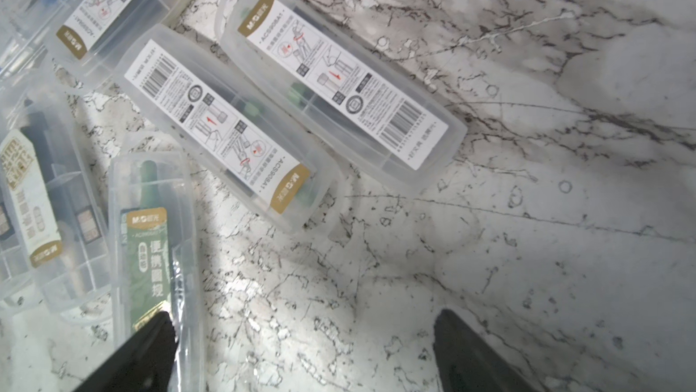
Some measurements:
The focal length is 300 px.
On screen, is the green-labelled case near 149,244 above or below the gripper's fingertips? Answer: In the camera image, the green-labelled case near 149,244 is above the gripper's fingertips.
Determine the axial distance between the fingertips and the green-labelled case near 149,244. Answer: The green-labelled case near 149,244: 5.5cm.
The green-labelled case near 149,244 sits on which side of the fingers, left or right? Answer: That's left.
